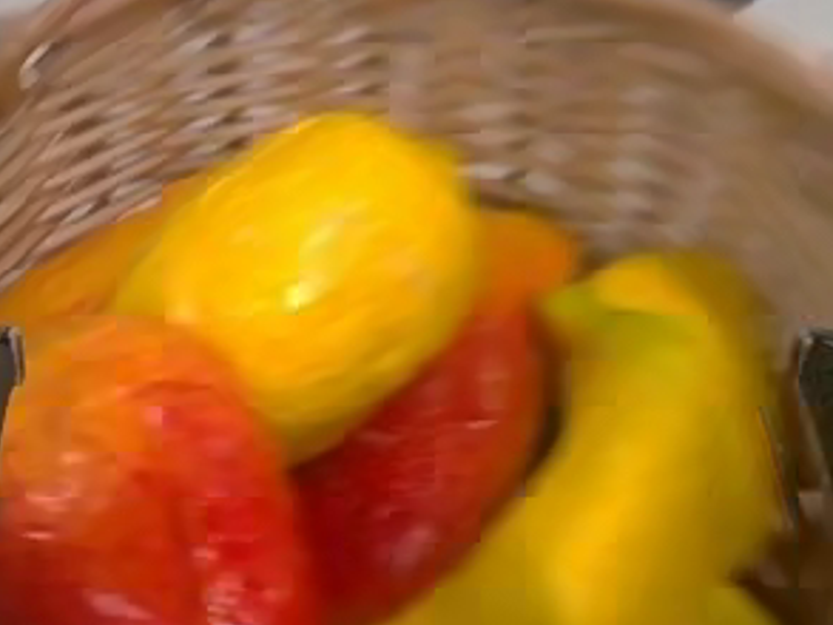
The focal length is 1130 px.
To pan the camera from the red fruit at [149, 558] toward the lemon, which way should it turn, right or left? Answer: Right.
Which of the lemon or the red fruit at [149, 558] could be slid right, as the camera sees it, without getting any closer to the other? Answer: The lemon.
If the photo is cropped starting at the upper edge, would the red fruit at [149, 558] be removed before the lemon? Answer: No.
